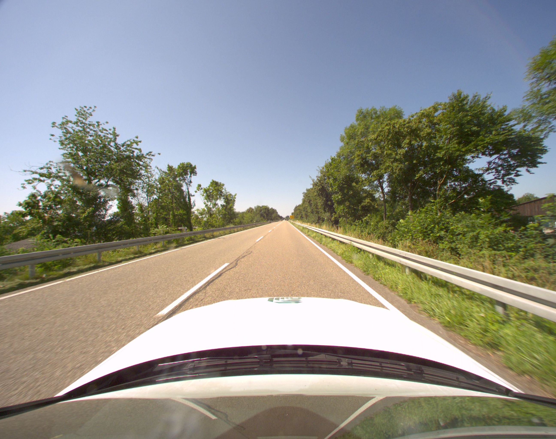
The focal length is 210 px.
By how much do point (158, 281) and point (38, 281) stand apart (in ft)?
10.6

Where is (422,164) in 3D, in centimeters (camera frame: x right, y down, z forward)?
(893, -340, 1324)

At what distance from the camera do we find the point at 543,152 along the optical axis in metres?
9.10

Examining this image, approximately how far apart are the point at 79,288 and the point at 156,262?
3.06 meters

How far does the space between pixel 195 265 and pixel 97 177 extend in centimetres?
1276

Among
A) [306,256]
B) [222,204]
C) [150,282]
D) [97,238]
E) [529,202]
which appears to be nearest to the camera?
[150,282]

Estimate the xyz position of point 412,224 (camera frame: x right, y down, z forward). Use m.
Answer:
(5.52, 0.25, 8.82)

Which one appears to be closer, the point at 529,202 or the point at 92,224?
the point at 92,224

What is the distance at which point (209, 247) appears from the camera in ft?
39.1

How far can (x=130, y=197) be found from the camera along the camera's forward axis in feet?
71.4

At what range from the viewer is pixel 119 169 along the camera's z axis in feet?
47.6

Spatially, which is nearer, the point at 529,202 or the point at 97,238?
the point at 97,238

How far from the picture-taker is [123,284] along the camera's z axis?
5.14 metres

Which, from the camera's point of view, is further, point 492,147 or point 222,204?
point 222,204

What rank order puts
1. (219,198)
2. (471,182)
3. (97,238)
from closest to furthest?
(471,182) < (97,238) < (219,198)

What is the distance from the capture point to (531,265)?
4.78 m

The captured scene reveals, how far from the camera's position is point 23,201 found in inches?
448

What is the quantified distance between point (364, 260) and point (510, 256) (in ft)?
13.2

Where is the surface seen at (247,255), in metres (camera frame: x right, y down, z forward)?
(-1.50, 1.58, 8.96)

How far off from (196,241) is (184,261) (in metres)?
7.45

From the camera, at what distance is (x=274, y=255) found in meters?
8.99

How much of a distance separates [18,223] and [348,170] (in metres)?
91.5

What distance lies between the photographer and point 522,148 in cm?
915
